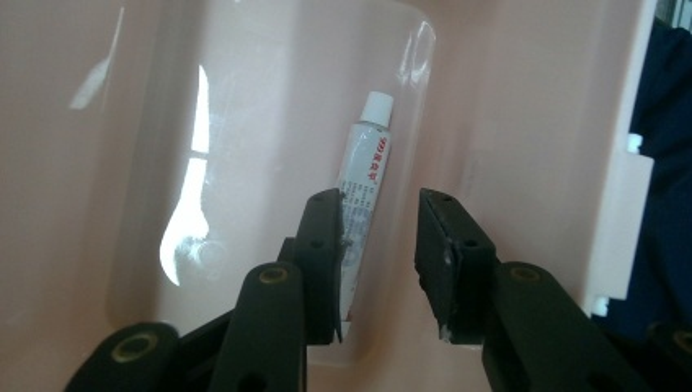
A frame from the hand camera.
<question>whats closer to the camera point (470,146) or the white tube at (364,175)</question>
<answer>point (470,146)</answer>
<question>i need the depth for point (146,36)
(in m)</question>
<answer>0.171m</answer>
<question>Point (212,350) closer than point (505,252)?</question>
<answer>yes</answer>
<question>Distance from the white tube at (364,175) to point (470,146) in m?</question>
<answer>0.054m</answer>
<question>How do point (570,167) and point (183,113) compare, which is closer to the camera?</question>
<answer>point (570,167)</answer>
<question>i need the depth for point (469,188)
(in m)</question>
<answer>0.135m</answer>
<question>What is the Euclidean distance between point (505,252) and point (469,188) in m?</question>
<answer>0.042m</answer>
<question>what is distance between point (570,167) and point (146,36)
(in m)</question>
<answer>0.188m</answer>
